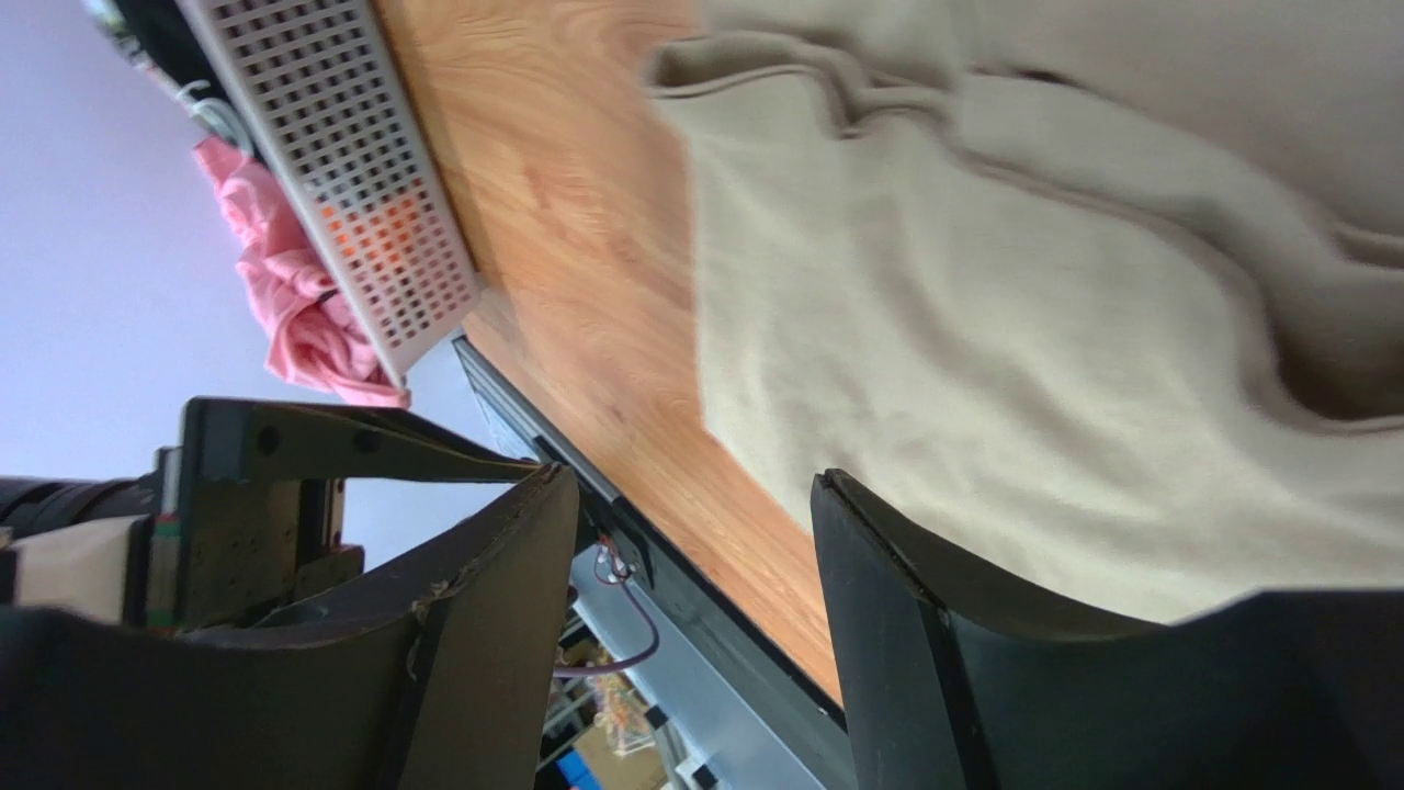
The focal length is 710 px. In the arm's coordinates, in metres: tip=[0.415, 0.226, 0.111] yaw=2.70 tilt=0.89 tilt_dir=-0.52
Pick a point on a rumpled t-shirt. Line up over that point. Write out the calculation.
Rumpled t-shirt: pixel (1022, 329)
Spot straight below the gripper: (977, 284)
Error right in the image ≈ 0.016 m
Error up in the image ≈ -0.006 m
Image right, in the arm's axes = (cos(yaw), sin(yaw)) = (cos(2.70), sin(2.70)) = (-0.904, 0.427)
Image up, in the arm's axes = (-sin(yaw), cos(yaw)) = (-0.427, -0.904)
Move = error right × image right + error up × image up = 0.016 × (-0.904, 0.427) + (-0.006) × (-0.427, -0.904) = (-0.012, 0.012) m
New position = tip + move = (0.415, 0.226) + (-0.012, 0.012) = (0.403, 0.238) m
Length of the move = √((-0.012)² + 0.012²) = 0.017 m
Lined up already (within 0.02 m)? 0.017 < 0.02, so yes
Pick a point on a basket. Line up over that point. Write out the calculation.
Basket: pixel (329, 182)
Spot straight below the gripper: (977, 284)
Error right in the image ≈ -0.418 m
Error up in the image ≈ -0.127 m (as if seen from straight overhead; perspective puts the point's pixel above the landing spot)
Image right, in the arm's axes = (cos(yaw), sin(yaw)) = (cos(2.70), sin(2.70)) = (-0.904, 0.427)
Image up, in the arm's axes = (-sin(yaw), cos(yaw)) = (-0.427, -0.904)
Move = error right × image right + error up × image up = -0.418 × (-0.904, 0.427) + (-0.127) × (-0.427, -0.904) = (0.432, -0.064) m
New position = tip + move = (0.415, 0.226) + (0.432, -0.064) = (0.847, 0.162) m
Length of the move = √(0.432² + (-0.064)²) = 0.437 m
Lined up already (within 0.02 m)? 0.437 ≥ 0.02, so no
